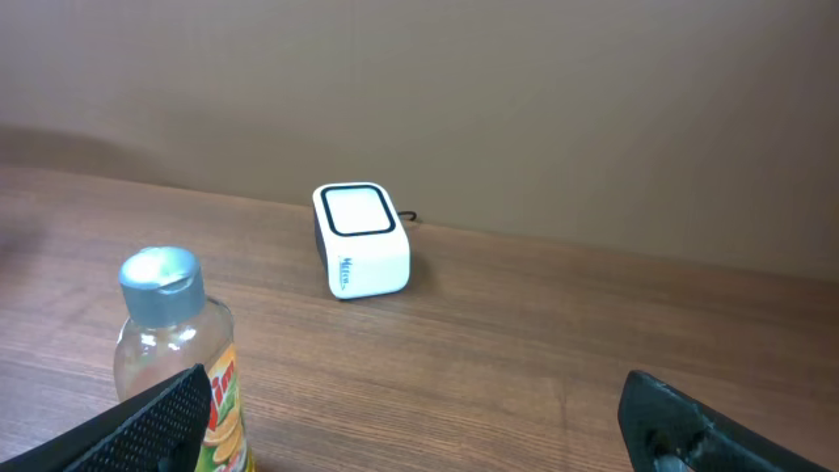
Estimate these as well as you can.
1. Depth reading at the bottle?
A: 745 mm
B: 371 mm
C: 185 mm
D: 1496 mm
C
2. how much do we shift the wrist sideways to center the fingers on the bottle
A: left 105 mm
B: right 105 mm
A
